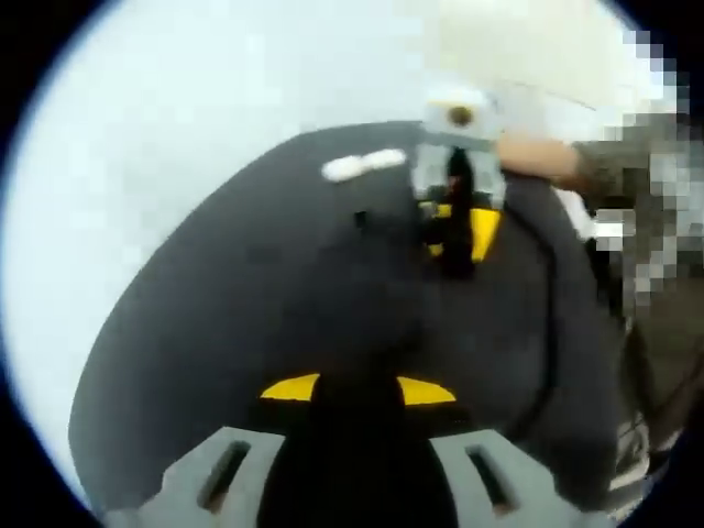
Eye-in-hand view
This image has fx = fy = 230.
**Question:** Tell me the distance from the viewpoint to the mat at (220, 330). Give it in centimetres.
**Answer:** around 18.0 centimetres

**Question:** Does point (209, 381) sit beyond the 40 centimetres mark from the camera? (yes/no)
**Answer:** no

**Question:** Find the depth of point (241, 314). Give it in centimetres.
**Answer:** around 18.8 centimetres

